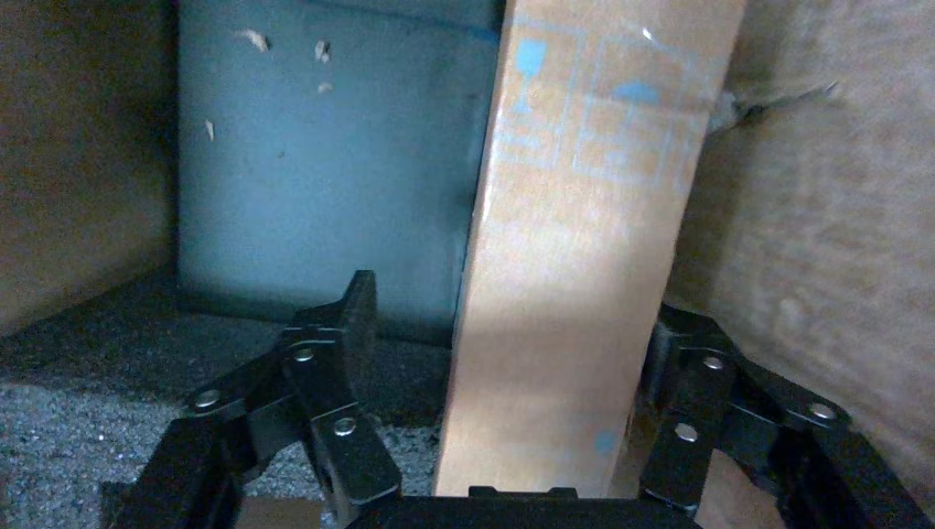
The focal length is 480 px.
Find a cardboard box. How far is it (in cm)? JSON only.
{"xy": [614, 65], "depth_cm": 10.9}
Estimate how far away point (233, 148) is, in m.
0.254
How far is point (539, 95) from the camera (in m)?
0.110
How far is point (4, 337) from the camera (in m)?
0.209
